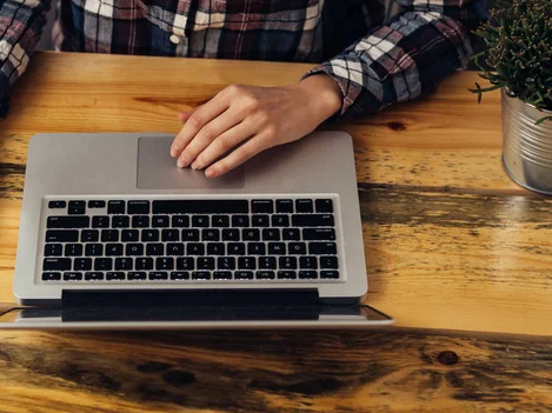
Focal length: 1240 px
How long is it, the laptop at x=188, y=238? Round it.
32 cm
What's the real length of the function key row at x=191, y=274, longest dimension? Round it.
27 cm
